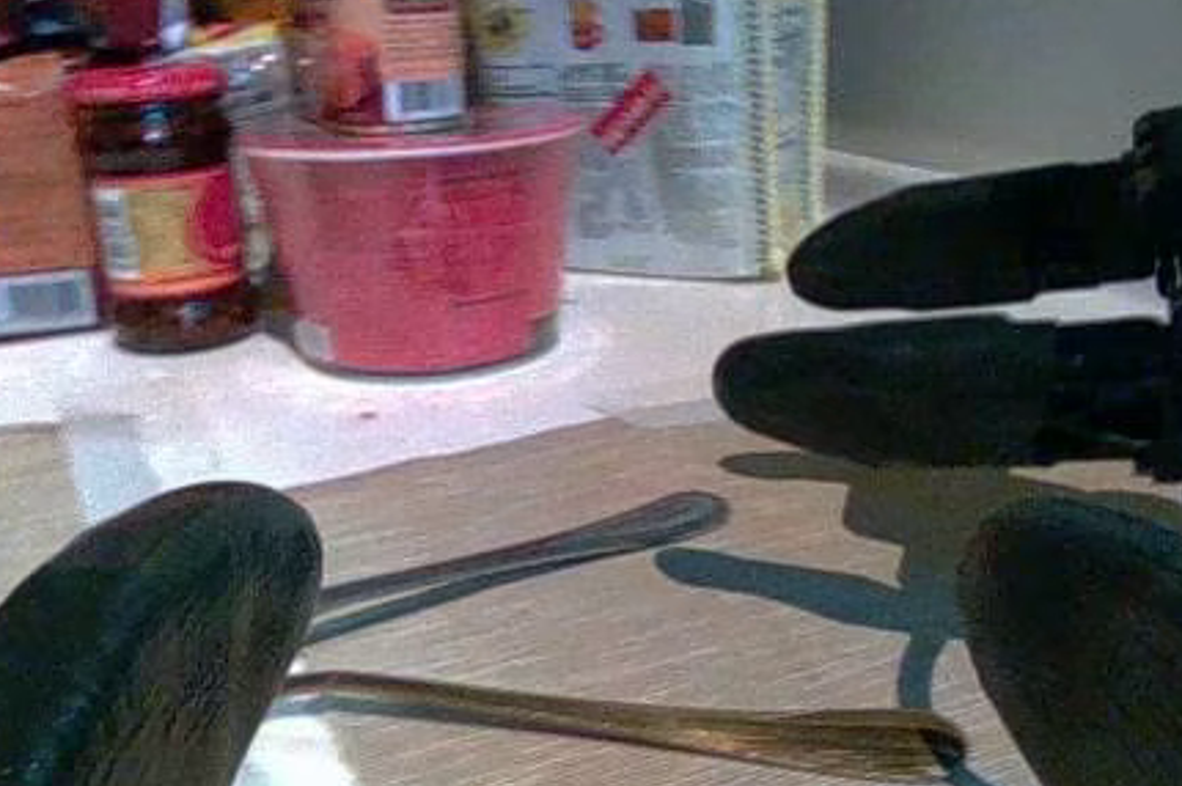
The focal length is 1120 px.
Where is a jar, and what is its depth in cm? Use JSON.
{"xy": [155, 127], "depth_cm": 40.6}
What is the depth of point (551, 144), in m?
0.38
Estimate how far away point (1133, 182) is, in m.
0.21
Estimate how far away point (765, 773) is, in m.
0.19
